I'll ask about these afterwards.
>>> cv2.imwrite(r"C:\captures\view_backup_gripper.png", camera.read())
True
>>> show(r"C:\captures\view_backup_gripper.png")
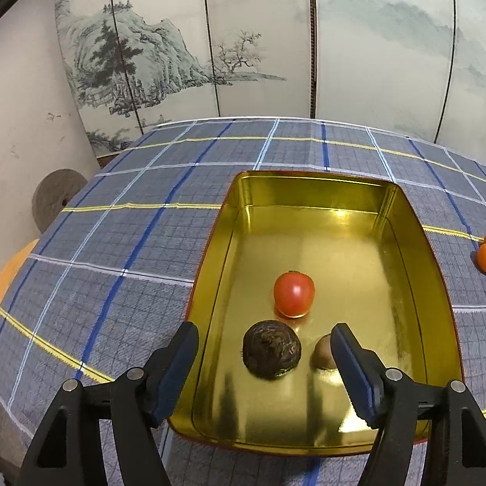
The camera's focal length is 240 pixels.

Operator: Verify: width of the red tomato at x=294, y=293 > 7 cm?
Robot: No
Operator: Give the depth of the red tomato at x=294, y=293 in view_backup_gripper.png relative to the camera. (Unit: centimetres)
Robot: 16.7 cm
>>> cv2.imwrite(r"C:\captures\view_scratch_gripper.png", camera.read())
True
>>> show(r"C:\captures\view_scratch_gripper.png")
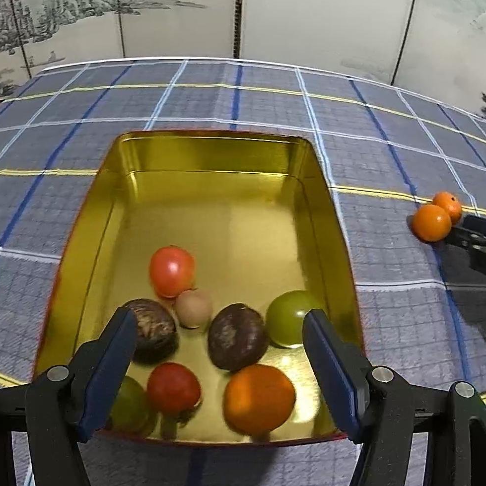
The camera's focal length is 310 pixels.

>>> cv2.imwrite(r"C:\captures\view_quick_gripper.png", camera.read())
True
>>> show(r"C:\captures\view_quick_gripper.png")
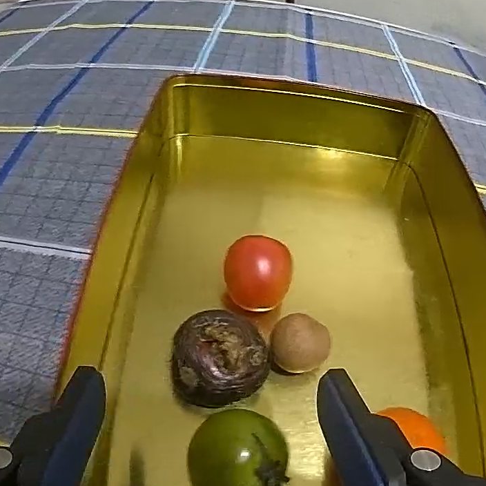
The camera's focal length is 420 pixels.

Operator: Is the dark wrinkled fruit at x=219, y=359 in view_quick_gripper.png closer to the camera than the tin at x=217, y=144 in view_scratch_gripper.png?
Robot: Yes
